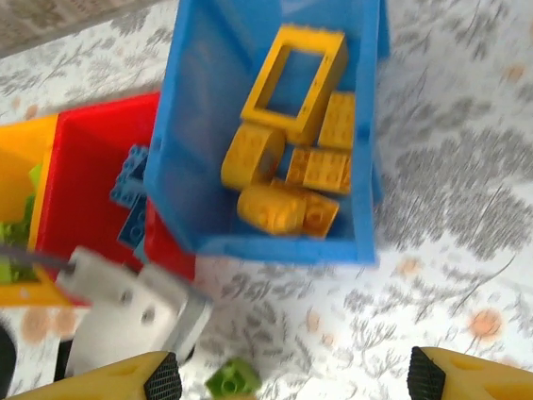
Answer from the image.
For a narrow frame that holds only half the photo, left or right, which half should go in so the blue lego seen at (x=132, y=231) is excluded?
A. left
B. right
B
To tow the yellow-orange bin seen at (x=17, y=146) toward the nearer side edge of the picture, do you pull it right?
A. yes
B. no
B
